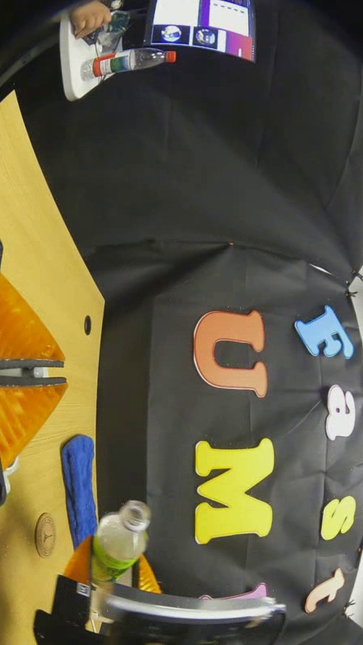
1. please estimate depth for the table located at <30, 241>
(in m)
0.315 m
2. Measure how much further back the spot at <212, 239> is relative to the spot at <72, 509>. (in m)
0.540 m
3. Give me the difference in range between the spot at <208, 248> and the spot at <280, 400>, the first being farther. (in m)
0.145 m
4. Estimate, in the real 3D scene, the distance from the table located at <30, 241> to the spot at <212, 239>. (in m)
0.744 m
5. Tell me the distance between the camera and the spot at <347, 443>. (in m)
0.753 m
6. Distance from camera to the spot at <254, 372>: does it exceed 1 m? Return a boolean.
false
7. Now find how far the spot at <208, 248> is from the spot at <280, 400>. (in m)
0.618 m
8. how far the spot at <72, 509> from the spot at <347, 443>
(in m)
1.122 m
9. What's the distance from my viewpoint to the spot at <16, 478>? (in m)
0.238 m
